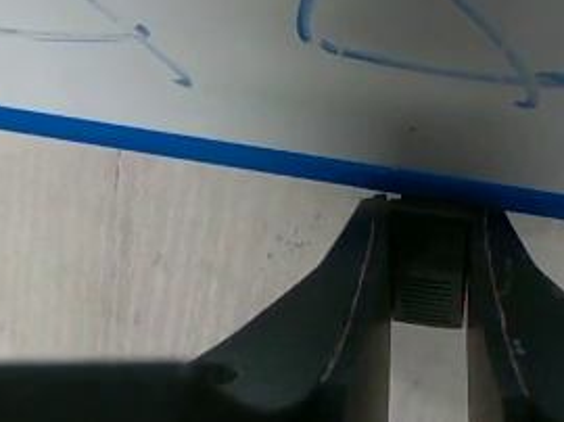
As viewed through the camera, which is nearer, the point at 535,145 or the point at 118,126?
the point at 535,145

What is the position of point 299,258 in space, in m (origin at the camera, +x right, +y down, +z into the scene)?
(0.004, 0.010, 0.174)

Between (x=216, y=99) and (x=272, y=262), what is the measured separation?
39 millimetres

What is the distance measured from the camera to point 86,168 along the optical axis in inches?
7.27

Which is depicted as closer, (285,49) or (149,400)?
(149,400)

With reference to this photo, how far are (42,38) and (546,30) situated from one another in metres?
0.091

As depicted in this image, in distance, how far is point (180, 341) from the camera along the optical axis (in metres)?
0.186

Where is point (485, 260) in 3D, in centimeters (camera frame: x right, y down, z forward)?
(2.8, 0.7, 11.0)

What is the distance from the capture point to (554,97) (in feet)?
0.450

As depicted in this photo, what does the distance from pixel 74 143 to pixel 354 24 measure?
2.90 inches

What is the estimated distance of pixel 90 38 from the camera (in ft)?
0.504

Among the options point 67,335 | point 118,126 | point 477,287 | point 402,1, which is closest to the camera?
point 477,287

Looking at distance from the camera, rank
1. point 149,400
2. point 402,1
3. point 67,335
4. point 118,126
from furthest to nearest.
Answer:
point 67,335, point 118,126, point 402,1, point 149,400

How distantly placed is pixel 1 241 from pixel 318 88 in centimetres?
8.6

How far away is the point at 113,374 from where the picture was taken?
3.8cm

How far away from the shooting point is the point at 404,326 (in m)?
0.170

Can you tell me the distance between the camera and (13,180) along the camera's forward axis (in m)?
0.191

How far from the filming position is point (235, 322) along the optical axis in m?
0.181

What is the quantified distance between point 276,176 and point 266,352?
0.088 m

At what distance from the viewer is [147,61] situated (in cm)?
15.4

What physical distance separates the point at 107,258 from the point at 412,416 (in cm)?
7.4

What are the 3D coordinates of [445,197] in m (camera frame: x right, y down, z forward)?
(0.031, -0.002, 0.151)

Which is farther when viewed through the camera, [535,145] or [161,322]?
[161,322]
